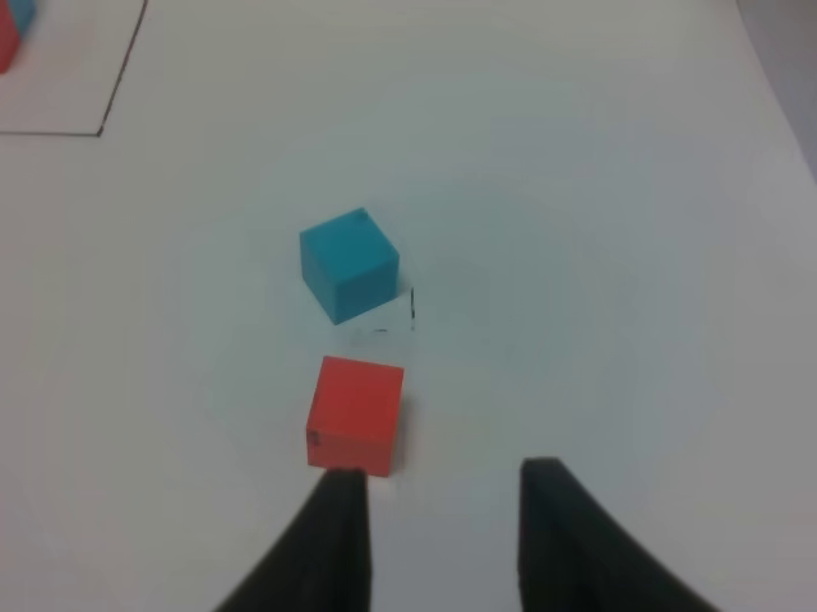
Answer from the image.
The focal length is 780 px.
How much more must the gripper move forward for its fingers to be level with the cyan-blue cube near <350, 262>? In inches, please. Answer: 11.6in
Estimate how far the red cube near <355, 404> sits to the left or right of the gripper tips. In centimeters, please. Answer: Left by 2.2cm
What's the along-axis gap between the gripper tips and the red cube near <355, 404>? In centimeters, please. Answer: 22.0cm
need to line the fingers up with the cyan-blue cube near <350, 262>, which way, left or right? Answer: Left
